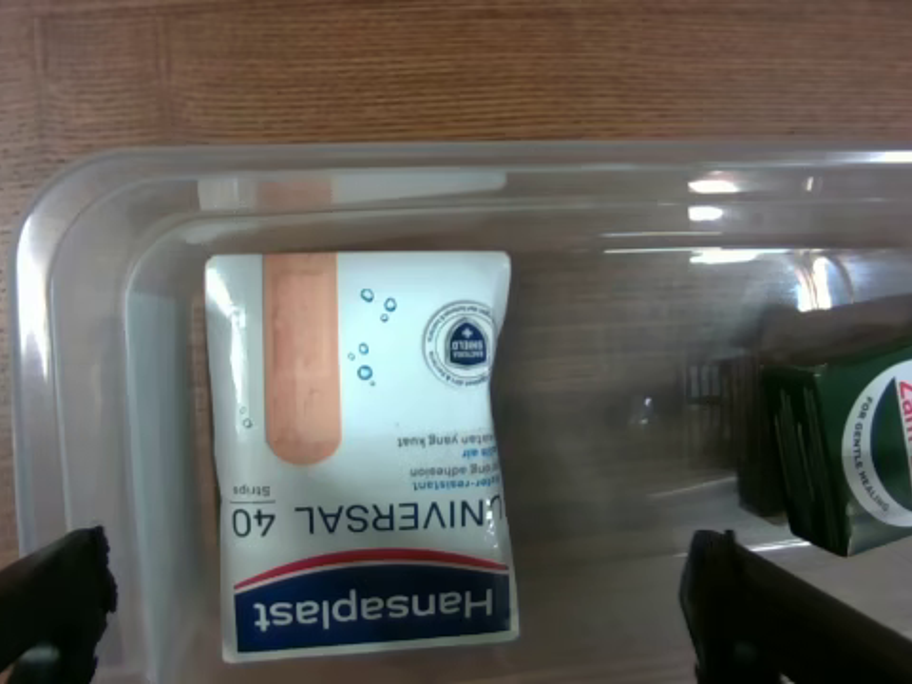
the dark green box at (x=874, y=401) left-right offset from the jaws (meters; count right as positive): 0.152
the dark green box at (x=874, y=401) depth along approach from the fingertips (meters): 0.096
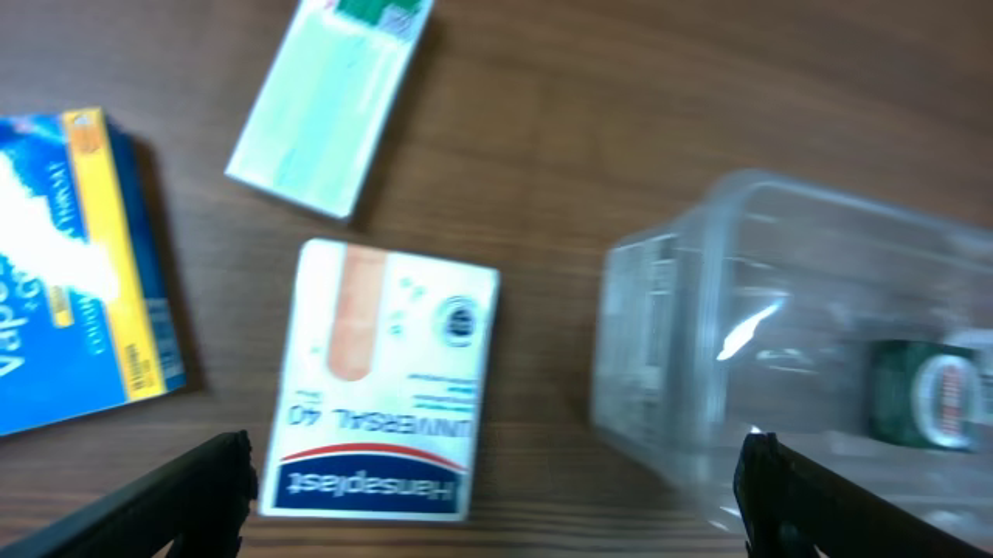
the container at (x=761, y=293) left-right offset from the jaws (meters; positive means right): 0.159
the container at (x=761, y=293) depth along approach from the fingertips (meters): 0.198
